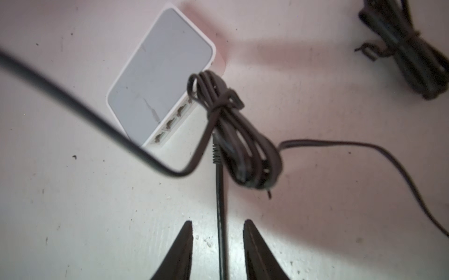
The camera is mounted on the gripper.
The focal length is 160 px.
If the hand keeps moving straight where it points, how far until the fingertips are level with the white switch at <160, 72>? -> 7.7 centimetres.
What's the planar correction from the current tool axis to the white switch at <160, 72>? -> Left: 4.3 centimetres, up: 7.6 centimetres.
